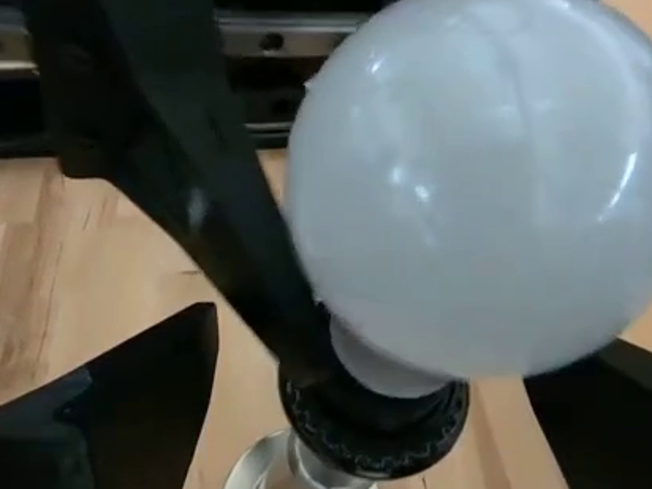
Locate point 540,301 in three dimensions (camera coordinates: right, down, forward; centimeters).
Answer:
(2.8, 0.7, 6.7)

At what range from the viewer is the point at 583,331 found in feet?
0.229

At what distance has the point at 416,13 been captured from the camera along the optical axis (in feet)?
0.243

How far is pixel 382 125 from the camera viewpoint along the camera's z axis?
0.233 feet

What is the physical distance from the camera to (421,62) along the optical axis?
0.070 meters

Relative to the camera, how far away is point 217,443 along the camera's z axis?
442 millimetres

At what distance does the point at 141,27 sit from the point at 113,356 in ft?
0.215

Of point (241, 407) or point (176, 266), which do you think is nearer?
point (241, 407)

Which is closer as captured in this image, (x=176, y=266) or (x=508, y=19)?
(x=508, y=19)

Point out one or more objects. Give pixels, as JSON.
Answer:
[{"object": "socket", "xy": [369, 410]}]

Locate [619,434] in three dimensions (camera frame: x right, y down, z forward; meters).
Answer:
(0.043, 0.028, 0.076)

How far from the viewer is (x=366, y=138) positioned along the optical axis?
7.2 centimetres

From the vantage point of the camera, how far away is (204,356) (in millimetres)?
95

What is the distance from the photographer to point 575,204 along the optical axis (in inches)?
2.51

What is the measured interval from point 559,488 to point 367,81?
1.579 ft

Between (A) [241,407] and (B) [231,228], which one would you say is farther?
(A) [241,407]
